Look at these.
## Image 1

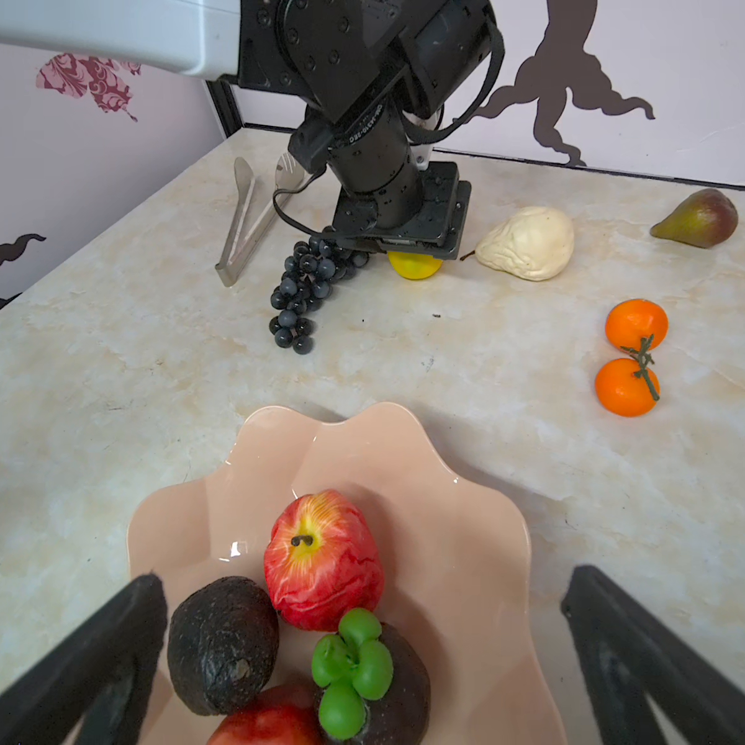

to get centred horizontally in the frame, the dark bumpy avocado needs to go right.
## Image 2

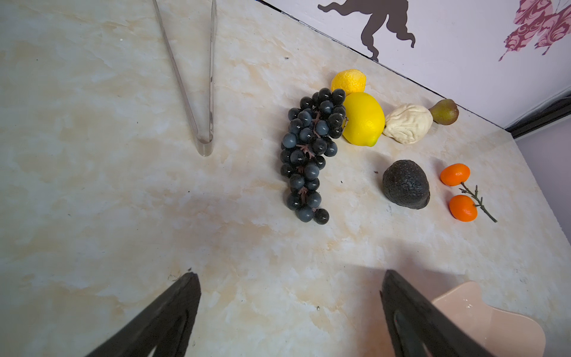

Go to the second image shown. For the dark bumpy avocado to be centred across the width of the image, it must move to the left.
